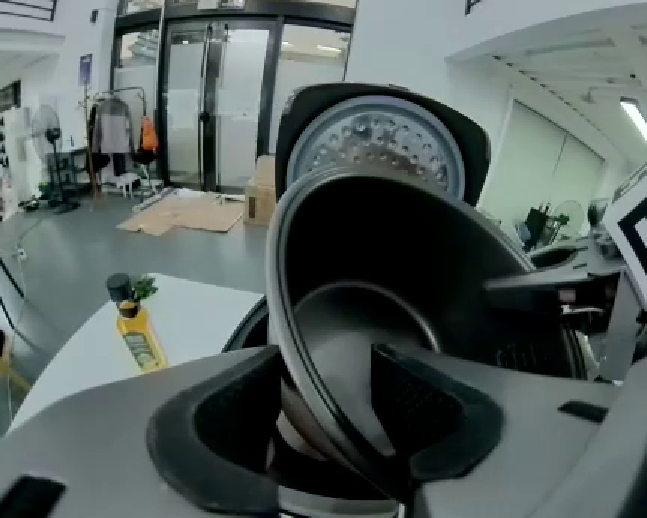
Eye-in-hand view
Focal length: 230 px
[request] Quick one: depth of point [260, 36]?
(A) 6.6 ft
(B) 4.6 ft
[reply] (A)
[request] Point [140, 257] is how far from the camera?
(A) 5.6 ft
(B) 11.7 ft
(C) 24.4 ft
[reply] (A)
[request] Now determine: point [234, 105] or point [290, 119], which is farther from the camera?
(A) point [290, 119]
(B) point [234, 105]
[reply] (B)
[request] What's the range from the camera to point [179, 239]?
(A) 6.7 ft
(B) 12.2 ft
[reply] (A)
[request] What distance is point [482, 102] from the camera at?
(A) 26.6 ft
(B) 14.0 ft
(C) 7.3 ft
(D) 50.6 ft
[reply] (C)
